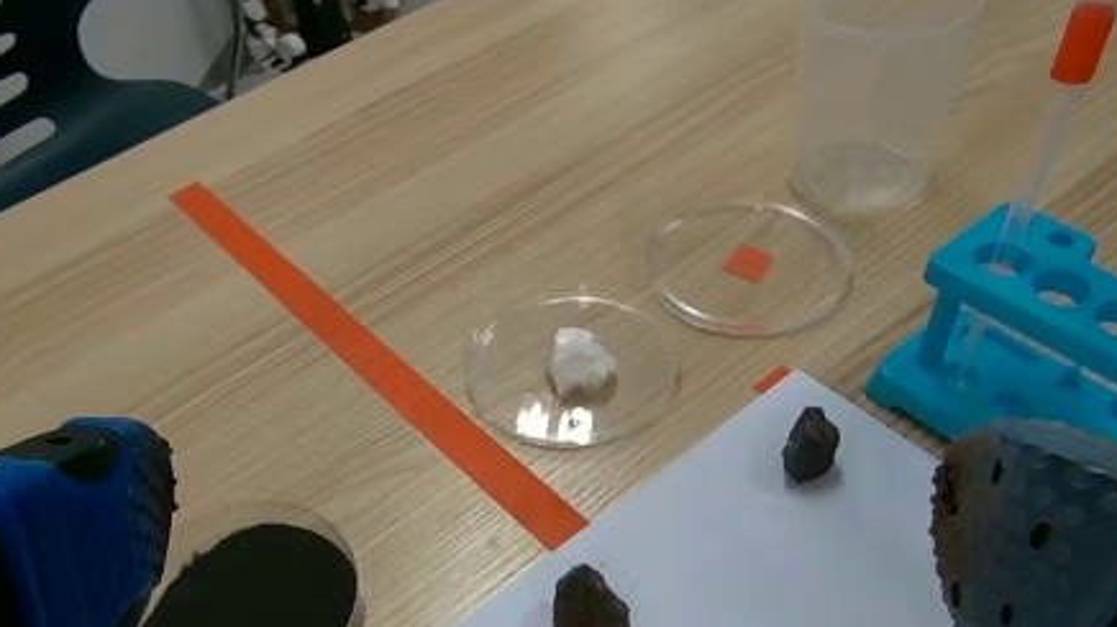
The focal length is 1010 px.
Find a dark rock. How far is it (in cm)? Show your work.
Location: (590, 612)
Edge pixels: (554, 603), (623, 603)
Size in the image = 623 - 554 = 69 px
True size ~ 2.3 cm
Distance from the camera = focal length * true size / size in the image = 1010 * 2.3 / 69 = 33.7 cm
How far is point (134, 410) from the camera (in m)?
0.452
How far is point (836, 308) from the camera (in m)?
0.446
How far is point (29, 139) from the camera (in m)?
1.192
